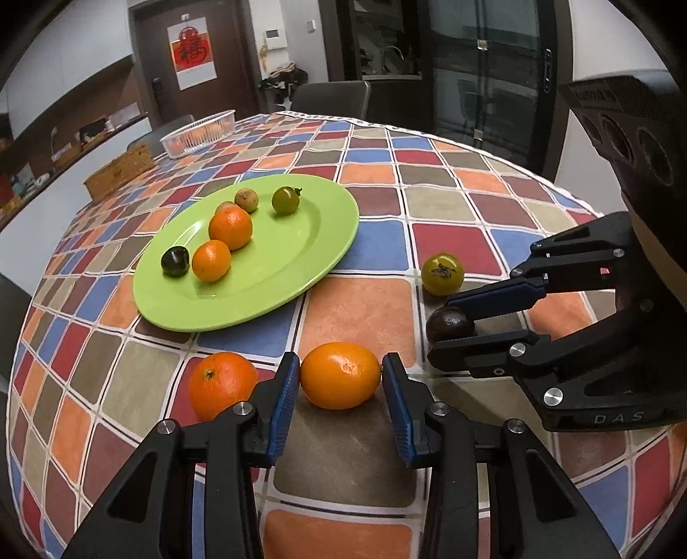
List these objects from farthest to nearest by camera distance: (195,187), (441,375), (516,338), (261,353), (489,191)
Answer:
(195,187)
(489,191)
(261,353)
(441,375)
(516,338)

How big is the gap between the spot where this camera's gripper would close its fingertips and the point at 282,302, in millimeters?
50

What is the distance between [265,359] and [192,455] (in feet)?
0.30

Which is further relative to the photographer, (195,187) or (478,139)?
(478,139)

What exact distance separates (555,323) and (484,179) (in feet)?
0.77

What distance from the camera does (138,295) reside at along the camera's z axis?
0.17 meters

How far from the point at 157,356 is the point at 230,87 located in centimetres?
247.0

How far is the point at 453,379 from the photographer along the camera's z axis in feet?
0.43

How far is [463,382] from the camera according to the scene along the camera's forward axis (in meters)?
0.13

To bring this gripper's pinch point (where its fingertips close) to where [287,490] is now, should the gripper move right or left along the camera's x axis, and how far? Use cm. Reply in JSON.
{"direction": "left", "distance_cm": 2.5}

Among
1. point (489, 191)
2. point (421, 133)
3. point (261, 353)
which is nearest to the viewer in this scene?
point (261, 353)

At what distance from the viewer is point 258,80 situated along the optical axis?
1592 millimetres

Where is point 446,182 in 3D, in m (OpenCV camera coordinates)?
(0.130, -0.134, 0.286)

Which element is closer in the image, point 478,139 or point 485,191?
point 485,191

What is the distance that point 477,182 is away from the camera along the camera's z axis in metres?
0.28

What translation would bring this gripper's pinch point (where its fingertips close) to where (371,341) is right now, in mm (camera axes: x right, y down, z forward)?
(18, -6, 22)

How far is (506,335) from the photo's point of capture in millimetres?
95

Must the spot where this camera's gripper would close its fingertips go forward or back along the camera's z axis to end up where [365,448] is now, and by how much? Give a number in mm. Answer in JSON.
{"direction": "back", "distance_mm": 19}

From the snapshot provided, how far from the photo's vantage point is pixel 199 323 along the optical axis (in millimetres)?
148

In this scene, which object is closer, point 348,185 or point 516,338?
point 516,338

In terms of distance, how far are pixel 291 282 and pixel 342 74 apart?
1976 mm

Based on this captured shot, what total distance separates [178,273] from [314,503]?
20.1 cm

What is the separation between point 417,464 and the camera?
2.58 inches

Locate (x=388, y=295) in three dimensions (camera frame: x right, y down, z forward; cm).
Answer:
(3.2, 0.2, 17.5)

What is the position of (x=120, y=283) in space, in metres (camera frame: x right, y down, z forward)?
(-0.249, -0.010, 0.222)

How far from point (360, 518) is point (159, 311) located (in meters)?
0.18

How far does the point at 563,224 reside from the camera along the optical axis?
0.723 ft
